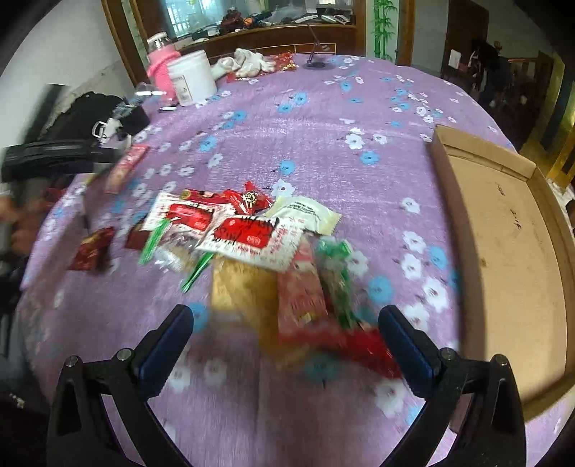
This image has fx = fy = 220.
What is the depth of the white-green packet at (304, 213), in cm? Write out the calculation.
Physical span ≈ 5.4 cm
Opposite edges: (274, 203), (336, 224)
Span in pixels = √((336 − 274)² + (224 − 203)²) = 65 px
Depth = focal length × physical span / span in pixels = 220 × 5.4 / 65 = 18.3 cm
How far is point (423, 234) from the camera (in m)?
0.163
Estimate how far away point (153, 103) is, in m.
0.401
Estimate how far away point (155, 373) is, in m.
0.062
